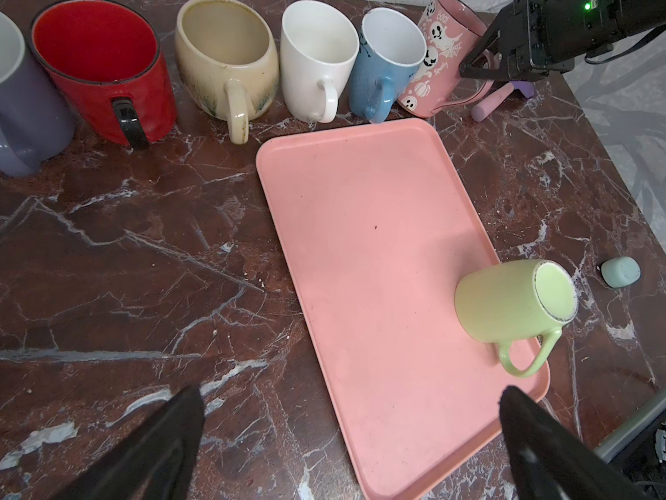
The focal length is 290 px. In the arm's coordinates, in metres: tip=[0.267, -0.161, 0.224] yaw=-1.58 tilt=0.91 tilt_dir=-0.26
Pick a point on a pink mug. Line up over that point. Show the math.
Pink mug: at (453, 28)
Spot straight below the gripper: (282, 383)
Gap right in the picture ~ 0.146 m
Gap up in the picture ~ 0.346 m
Picture right, in the arm's axes = (cos(yaw), sin(yaw)) = (cos(-1.58), sin(-1.58)) = (-0.009, -1.000)
Picture up, in the arm's axes = (-sin(yaw), cos(yaw)) = (1.000, -0.009)
Move = gap right * picture right + gap up * picture up = 0.146 * (-0.009, -1.000) + 0.346 * (1.000, -0.009) = (0.345, -0.149) m
Goal = tip + move = (0.267, -0.161) + (0.345, -0.149) = (0.612, -0.310) m
Length of the move = sqrt(0.345**2 + (-0.149)**2) = 0.376 m
Already lined up (within 0.02 m)? 0.376 >= 0.02, so no
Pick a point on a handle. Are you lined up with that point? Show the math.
Handle: at (122, 104)
Spot straight below the gripper: (282, 383)
Gap right in the picture ~ -0.155 m
Gap up in the picture ~ 0.198 m
Picture right, in the arm's axes = (cos(yaw), sin(yaw)) = (cos(-1.58), sin(-1.58)) = (-0.009, -1.000)
Picture up, in the arm's axes = (-sin(yaw), cos(yaw)) = (1.000, -0.009)
Move = gap right * picture right + gap up * picture up = -0.155 * (-0.009, -1.000) + 0.198 * (1.000, -0.009) = (0.199, 0.153) m
Goal = tip + move = (0.267, -0.161) + (0.199, 0.153) = (0.466, -0.008) m
Length of the move = sqrt(0.199**2 + 0.153**2) = 0.251 m
Lined up (within 0.02 m)? 0.251 >= 0.02, so no
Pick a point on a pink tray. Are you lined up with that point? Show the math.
Pink tray: at (384, 237)
Spot straight below the gripper: (282, 383)
Gap right in the picture ~ 0.109 m
Gap up in the picture ~ 0.153 m
Picture right, in the arm's axes = (cos(yaw), sin(yaw)) = (cos(-1.58), sin(-1.58)) = (-0.009, -1.000)
Picture up, in the arm's axes = (-sin(yaw), cos(yaw)) = (1.000, -0.009)
Move = gap right * picture right + gap up * picture up = 0.109 * (-0.009, -1.000) + 0.153 * (1.000, -0.009) = (0.152, -0.110) m
Goal = tip + move = (0.267, -0.161) + (0.152, -0.110) = (0.419, -0.271) m
Length of the move = sqrt(0.152**2 + (-0.110)**2) = 0.188 m
Lined up (within 0.02 m)? 0.188 >= 0.02, so no
